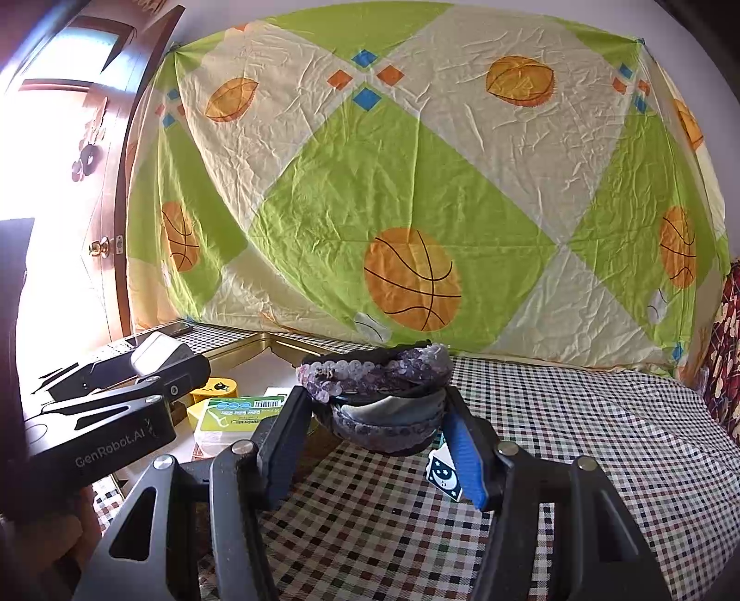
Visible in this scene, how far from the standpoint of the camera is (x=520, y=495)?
5.3cm

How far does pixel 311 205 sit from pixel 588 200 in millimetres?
460

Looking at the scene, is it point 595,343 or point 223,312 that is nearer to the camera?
point 595,343

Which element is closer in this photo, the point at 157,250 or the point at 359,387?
the point at 359,387

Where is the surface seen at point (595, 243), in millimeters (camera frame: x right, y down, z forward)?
(360, -121, 346)

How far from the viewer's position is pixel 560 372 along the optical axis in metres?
0.398

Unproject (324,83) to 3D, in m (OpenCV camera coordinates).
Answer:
(-0.088, -0.418, 0.372)

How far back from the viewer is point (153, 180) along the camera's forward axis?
495 millimetres

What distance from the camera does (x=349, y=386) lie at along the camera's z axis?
0.108m

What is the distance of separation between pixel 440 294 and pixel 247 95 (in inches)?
21.52

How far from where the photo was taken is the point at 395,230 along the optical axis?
41.8 cm

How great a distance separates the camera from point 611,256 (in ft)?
1.122

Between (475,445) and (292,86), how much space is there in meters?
0.589

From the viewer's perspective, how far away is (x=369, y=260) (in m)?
0.438

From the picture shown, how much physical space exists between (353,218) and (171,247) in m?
0.430

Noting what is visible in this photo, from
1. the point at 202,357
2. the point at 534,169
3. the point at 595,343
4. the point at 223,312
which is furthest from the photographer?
the point at 223,312

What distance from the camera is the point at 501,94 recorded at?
1.055 feet
